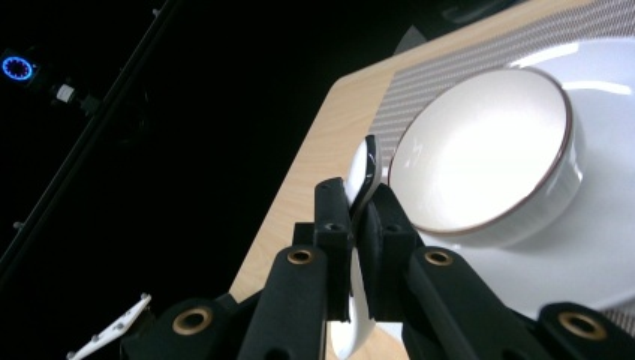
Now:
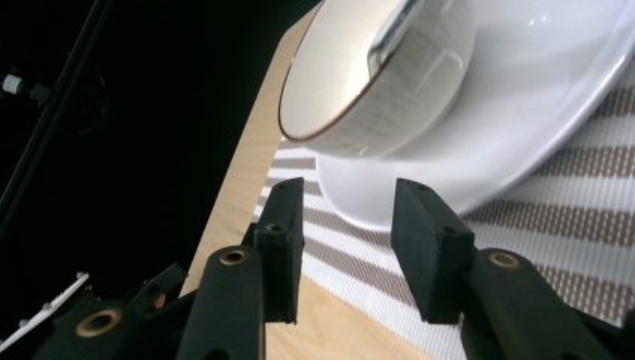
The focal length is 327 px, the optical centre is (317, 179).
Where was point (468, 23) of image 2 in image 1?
[582, 160]
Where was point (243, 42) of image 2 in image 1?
[279, 71]
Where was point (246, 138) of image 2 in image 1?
[295, 176]
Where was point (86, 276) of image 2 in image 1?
[149, 297]
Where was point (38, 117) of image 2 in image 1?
[84, 126]
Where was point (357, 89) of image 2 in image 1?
[450, 175]
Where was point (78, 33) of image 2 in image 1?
[131, 51]
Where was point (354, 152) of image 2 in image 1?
[471, 247]
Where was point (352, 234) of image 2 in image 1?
hidden
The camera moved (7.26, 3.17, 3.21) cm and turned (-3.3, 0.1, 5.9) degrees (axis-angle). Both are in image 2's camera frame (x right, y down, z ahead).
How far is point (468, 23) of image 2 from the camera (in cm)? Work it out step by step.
Match in image 1: (582, 160)
Lens distortion: small
Corrected for the turn = (582, 160) rotated by (3.3, -0.1, -5.9) degrees = (579, 114)
Disparity in x = 579 - 468 = 111 px
Pixels from centre = 579 - 317 = 262 px
Depth = (focal length * move right - pixels from centre * move ahead) / disparity = (327 * 7.26 - 262 * 3.21) / 111 = (2374.02 - 841.02) / 111 = 1533 / 111 = 13.8 cm
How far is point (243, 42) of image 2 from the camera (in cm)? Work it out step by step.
Match in image 1: (279, 71)
Lens distortion: small
Corrected for the turn = (279, 71) rotated by (3.3, -0.1, -5.9) degrees = (266, 54)
Disparity in x = 266 - 243 = 23 px
Pixels from centre = 266 - 317 = -51 px
Depth = (focal length * move right - pixels from centre * move ahead) / disparity = (327 * 7.26 - (-51) * 3.21) / 23 = (2374.02 - (-163.71)) / 23 = 2537.73 / 23 = 110.3 cm
